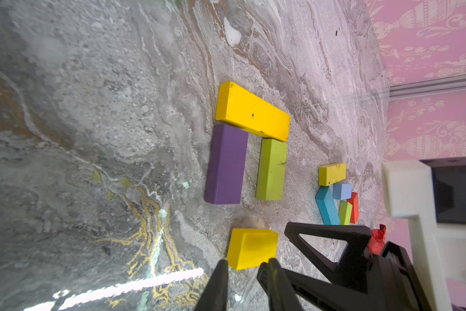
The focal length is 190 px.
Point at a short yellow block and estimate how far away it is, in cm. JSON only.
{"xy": [253, 244], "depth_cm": 17.4}
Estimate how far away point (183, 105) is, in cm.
13.8
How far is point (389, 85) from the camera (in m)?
0.695
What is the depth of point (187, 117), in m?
0.141
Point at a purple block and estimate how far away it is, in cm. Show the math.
Position in the image: (225, 171)
Edge pixels: (209, 162), (244, 167)
Apparent size = √((244 - 209)² + (167 - 162)²) = 35 px
True size ≈ 3.0 cm
Distance = focal length × true size / apparent size = 190 × 3.0 / 35 = 16.3 cm
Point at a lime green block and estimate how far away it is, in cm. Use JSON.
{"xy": [273, 156], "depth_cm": 19.4}
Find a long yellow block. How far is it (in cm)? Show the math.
Position in the image: (242, 109)
Edge pixels: (247, 131), (259, 97)
Apparent size = √((259 - 247)² + (131 - 97)²) = 36 px
True size ≈ 3.2 cm
Distance = focal length × true size / apparent size = 190 × 3.2 / 36 = 16.9 cm
